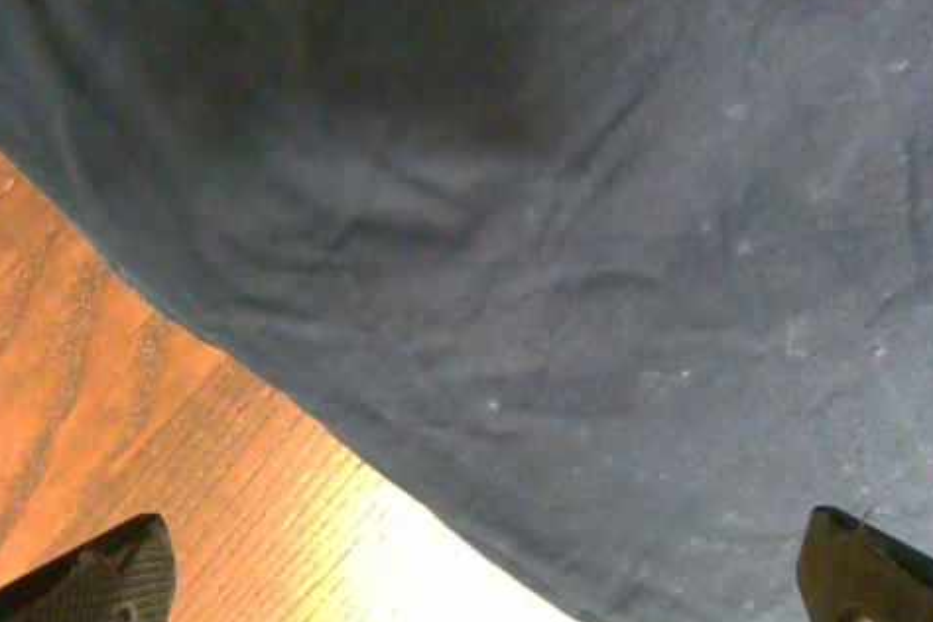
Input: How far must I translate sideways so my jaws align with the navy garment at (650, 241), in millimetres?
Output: Right by 47 mm.
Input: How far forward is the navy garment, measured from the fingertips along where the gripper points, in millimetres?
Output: Approximately 103 mm.
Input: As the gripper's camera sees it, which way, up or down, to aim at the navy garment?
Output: Up.
